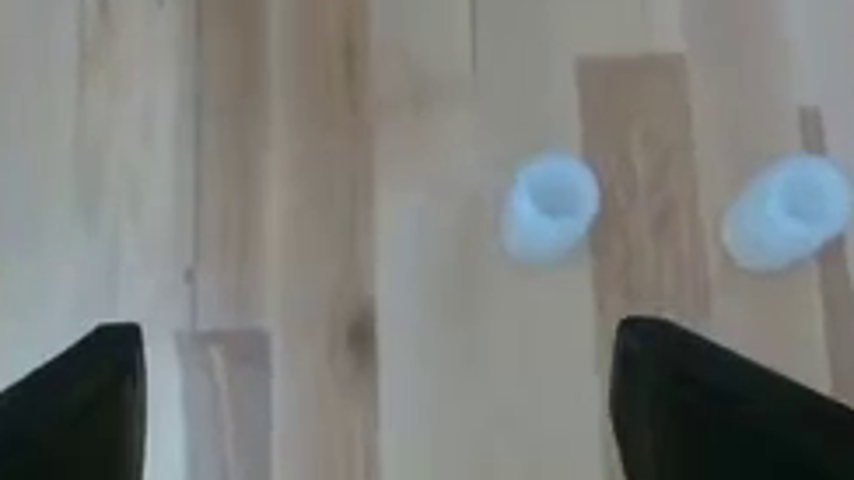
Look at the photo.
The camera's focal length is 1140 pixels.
Width-wise, the small white-capped bottle near (789, 218) comes in at 0.037 m.
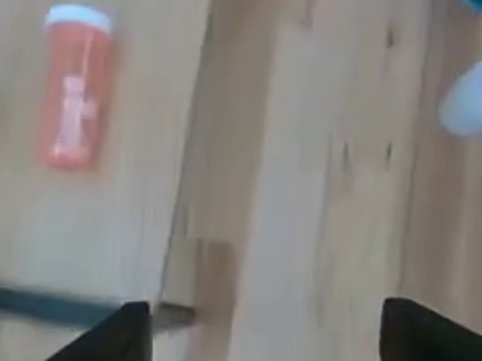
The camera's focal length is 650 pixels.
Width-wise, the orange-bodied bottle comes in at 0.025 m.
